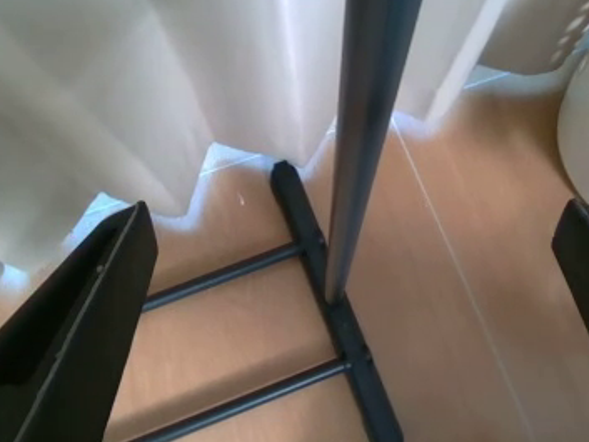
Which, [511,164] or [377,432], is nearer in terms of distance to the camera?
[377,432]

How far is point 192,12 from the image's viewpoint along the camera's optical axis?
0.495 m

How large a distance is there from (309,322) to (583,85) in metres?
0.469

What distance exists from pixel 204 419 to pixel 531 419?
419 millimetres

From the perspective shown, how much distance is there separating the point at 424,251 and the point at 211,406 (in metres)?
0.356

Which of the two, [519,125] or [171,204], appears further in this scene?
[519,125]

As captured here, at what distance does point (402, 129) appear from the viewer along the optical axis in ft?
2.713

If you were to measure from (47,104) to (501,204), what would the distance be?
59.9 cm

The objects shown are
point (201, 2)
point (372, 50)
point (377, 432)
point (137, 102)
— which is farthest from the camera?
point (377, 432)

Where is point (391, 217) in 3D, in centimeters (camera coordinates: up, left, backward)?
(0.5, -13.8, -78.3)

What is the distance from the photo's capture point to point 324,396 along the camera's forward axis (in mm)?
705

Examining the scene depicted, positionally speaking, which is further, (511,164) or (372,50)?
(511,164)

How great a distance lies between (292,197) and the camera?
76.5cm

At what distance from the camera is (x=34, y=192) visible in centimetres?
62.9

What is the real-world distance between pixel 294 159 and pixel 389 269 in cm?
20.0

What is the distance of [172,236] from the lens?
785mm

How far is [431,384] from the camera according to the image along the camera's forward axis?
0.704m

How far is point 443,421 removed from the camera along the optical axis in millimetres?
689

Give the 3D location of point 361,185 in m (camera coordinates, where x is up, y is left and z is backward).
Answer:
(0.019, -0.036, -0.301)

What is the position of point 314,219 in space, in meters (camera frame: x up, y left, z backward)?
(0.002, -0.027, -0.756)

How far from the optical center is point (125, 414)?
71.1 centimetres

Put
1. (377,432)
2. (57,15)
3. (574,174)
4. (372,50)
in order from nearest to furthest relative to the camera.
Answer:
1. (372,50)
2. (57,15)
3. (377,432)
4. (574,174)

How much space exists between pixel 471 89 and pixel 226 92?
41.6 centimetres
